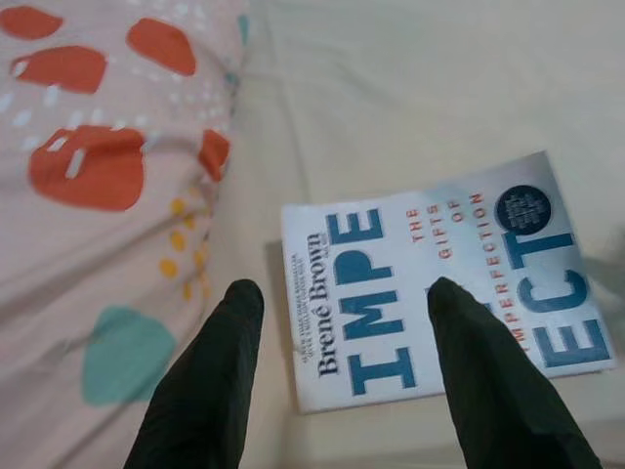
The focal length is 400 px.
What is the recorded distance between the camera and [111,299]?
205 millimetres

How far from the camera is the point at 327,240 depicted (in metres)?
0.287

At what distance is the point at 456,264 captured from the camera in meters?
0.271

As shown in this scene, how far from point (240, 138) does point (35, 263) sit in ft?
0.818

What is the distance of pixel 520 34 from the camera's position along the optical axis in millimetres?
487

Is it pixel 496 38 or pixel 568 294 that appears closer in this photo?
pixel 568 294

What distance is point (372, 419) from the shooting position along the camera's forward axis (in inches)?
8.87

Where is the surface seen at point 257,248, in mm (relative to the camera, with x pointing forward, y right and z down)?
(310, -45, 12)

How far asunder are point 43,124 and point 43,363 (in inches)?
5.59

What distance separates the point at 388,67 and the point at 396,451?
400 millimetres

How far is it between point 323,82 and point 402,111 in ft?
0.351

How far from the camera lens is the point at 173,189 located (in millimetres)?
263

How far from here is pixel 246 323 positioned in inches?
3.41

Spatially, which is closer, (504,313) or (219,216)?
(504,313)

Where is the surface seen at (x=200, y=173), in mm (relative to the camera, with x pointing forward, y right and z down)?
(297, -86, -45)

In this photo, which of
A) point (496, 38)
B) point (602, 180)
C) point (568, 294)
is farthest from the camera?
point (496, 38)

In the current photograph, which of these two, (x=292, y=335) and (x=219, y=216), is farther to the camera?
(x=219, y=216)

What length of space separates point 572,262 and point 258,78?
38.6 centimetres

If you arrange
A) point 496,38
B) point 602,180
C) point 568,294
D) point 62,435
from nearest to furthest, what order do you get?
point 62,435, point 568,294, point 602,180, point 496,38

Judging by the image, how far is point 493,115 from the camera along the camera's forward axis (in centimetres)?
38.5

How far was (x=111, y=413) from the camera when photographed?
187mm

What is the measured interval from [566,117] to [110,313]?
40.7 cm

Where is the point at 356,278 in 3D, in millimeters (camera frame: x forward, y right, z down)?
(275, 28, 31)
